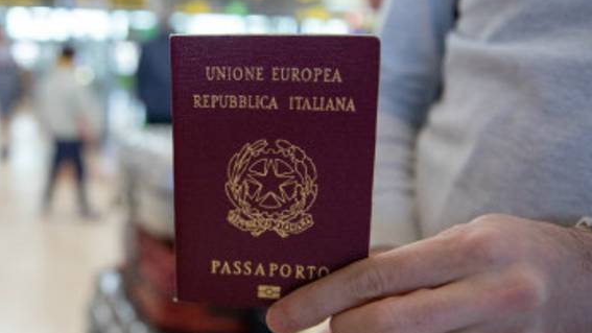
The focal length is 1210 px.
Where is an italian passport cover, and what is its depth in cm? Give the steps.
Location: (270, 161)
Edges: (243, 305), (293, 36)
Size in pixels = √((293 - 243)² + (305 - 36)²) = 274 px
True size ≈ 11.9 cm
Depth = focal length · true size / size in pixels = 1210 · 11.9 / 274 = 52.6 cm
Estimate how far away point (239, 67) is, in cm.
51.7
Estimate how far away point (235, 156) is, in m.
0.527
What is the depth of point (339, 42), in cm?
51.0
